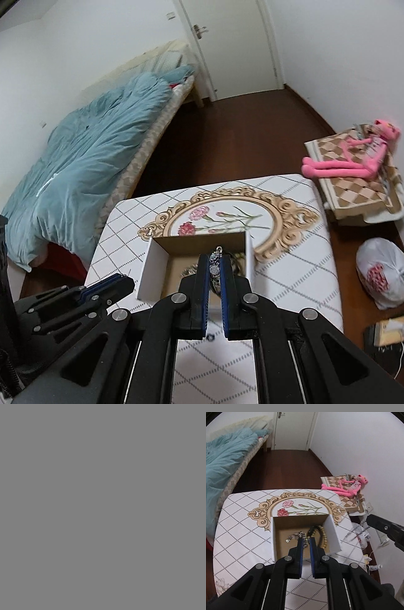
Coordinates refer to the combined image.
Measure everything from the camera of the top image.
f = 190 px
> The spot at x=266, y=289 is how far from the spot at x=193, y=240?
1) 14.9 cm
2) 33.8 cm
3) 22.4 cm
1) 14.9 cm
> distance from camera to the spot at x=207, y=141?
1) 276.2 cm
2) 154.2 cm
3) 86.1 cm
2) 154.2 cm
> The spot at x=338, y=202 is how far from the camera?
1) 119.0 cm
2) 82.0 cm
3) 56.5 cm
3) 56.5 cm
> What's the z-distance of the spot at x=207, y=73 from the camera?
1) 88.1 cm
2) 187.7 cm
2) 187.7 cm
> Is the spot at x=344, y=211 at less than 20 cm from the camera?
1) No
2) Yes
1) No
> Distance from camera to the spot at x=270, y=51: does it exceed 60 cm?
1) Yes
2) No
1) Yes
